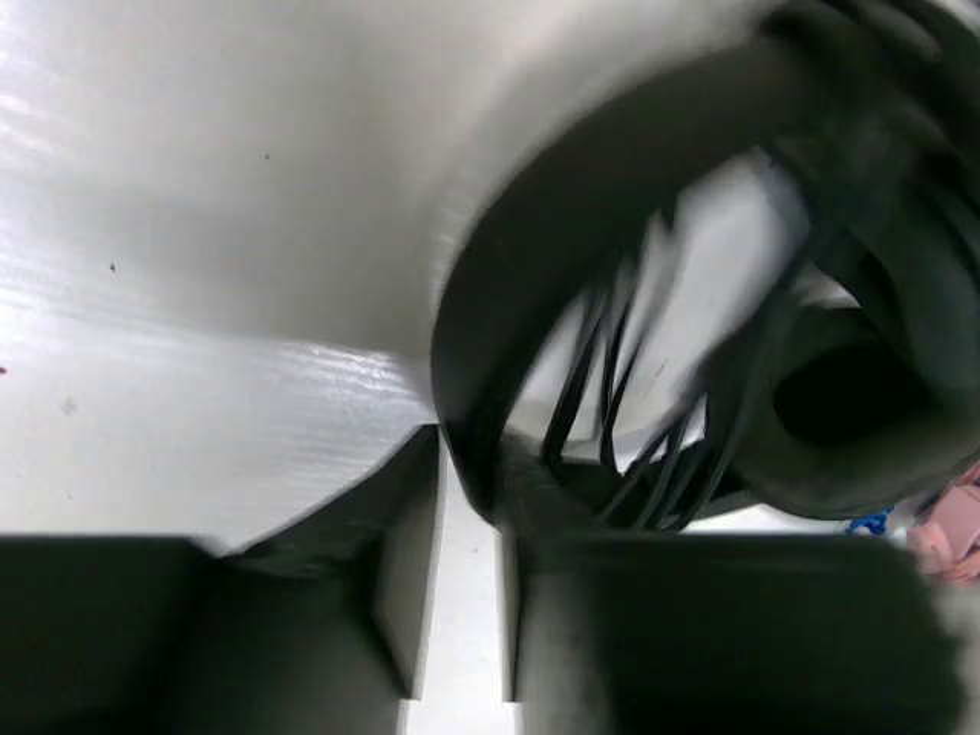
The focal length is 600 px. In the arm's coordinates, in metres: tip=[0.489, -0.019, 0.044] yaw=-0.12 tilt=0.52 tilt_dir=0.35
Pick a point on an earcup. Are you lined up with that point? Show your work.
Earcup: at (846, 437)
Spot straight below the gripper: (465, 440)
Offset right in the image ≈ 0.117 m
Offset up in the image ≈ -0.025 m
Image right, in the arm's axes = (cos(yaw), sin(yaw)) = (cos(-0.12), sin(-0.12)) = (0.993, -0.120)
Image up, in the arm's axes = (-sin(yaw), cos(yaw)) = (0.120, 0.993)
Move = offset right × image right + offset up × image up = 0.117 × (0.993, -0.120) + (-0.025) × (0.120, 0.993) = (0.113, -0.039) m
Target = tip + move = (0.489, -0.019) + (0.113, -0.039) = (0.602, -0.058) m
Distance to move = √(0.113² + (-0.039)²) = 0.120 m
Lined up (within 0.02 m)? 0.120 ≥ 0.02, so no
